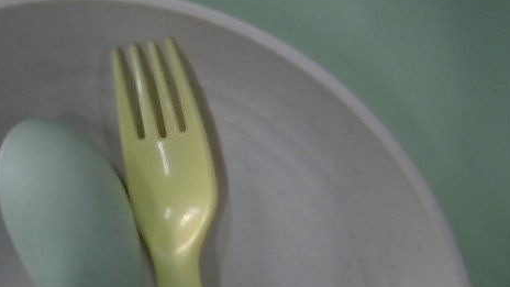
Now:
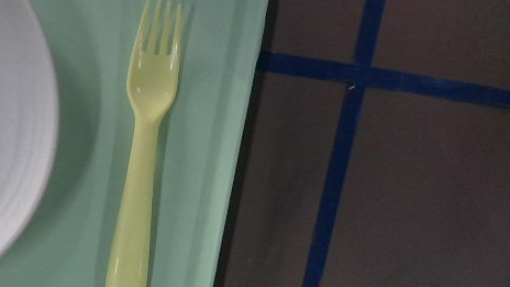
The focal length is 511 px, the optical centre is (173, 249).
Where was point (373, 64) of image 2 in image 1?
out of view
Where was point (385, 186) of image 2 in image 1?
out of view
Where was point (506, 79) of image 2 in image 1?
out of view
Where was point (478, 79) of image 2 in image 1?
out of view
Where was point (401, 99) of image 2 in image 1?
out of view
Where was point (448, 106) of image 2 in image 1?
out of view
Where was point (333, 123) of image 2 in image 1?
out of view
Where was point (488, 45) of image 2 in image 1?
out of view
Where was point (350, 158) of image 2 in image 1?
out of view
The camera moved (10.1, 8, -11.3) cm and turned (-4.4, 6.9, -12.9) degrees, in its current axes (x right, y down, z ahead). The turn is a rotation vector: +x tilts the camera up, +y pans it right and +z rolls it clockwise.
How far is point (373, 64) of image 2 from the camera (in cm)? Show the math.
Same point in image 1: out of view, so can't triangulate
Estimated depth: about 25.8 cm
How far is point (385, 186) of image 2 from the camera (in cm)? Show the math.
Same point in image 1: out of view, so can't triangulate
Estimated depth: about 26.9 cm
